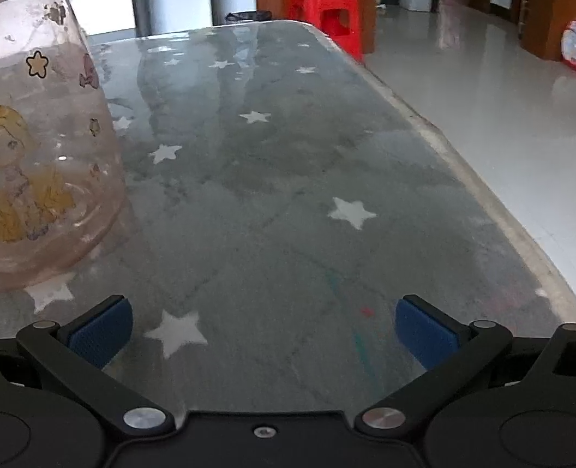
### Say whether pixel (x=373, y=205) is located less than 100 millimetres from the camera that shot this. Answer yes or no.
No.

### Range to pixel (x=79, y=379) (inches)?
2.5 inches.

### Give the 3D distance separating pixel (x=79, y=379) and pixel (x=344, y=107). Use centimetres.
30.4 centimetres.

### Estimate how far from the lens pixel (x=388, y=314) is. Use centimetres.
17.6 centimetres.

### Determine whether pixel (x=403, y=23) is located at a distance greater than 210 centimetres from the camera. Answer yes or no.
Yes.

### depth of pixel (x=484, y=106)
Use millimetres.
2070 millimetres.

